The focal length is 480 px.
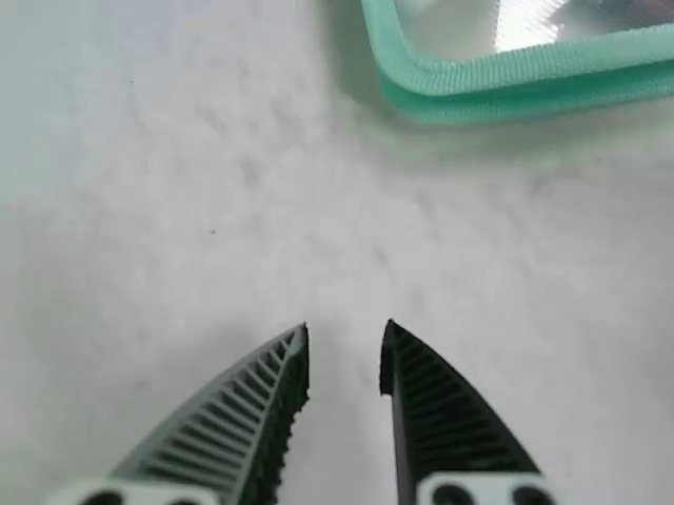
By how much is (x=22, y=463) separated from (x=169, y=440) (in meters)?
0.133

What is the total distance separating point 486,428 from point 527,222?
0.106 metres

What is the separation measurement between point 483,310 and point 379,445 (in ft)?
0.205

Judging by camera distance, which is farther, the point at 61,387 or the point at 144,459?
the point at 61,387

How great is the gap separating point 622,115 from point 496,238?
0.213 ft

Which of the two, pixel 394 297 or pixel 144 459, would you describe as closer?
pixel 144 459

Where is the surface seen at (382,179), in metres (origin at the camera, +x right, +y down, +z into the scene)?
(0.022, -0.025, 0.184)

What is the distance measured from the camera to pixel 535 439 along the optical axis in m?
0.171

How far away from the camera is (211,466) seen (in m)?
0.086

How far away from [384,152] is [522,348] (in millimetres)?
89

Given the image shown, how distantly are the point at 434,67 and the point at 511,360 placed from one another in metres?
0.107

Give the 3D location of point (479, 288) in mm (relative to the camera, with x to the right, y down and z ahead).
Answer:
(57, 16, 178)

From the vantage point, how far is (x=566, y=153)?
0.588ft

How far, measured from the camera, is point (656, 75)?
16.0cm

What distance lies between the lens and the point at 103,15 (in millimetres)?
194

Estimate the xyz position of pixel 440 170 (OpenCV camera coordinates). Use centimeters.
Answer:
(4.3, -2.8, 18.3)

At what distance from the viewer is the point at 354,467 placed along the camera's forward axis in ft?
0.573

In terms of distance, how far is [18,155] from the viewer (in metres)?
0.191

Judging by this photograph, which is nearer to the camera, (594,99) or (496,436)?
(496,436)

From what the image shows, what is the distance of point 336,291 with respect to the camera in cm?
18.1

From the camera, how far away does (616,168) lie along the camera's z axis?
0.177 m
